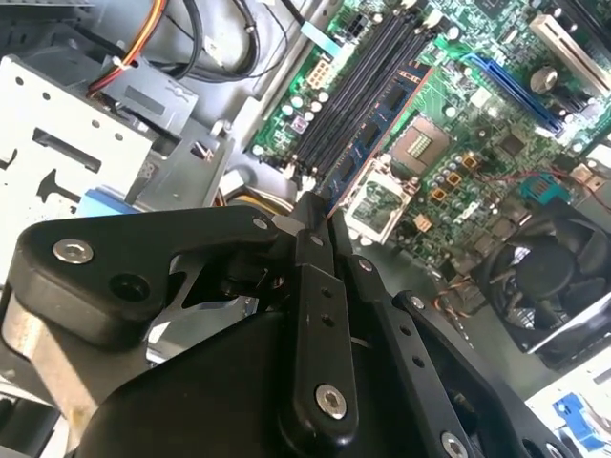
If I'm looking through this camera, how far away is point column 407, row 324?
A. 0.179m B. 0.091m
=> B. 0.091m
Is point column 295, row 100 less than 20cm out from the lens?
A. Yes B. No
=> B. No
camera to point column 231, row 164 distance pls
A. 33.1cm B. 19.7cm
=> A. 33.1cm
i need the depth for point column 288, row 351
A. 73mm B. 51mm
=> A. 73mm
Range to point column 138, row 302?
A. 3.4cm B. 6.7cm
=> B. 6.7cm
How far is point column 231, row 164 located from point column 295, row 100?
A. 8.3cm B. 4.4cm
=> A. 8.3cm
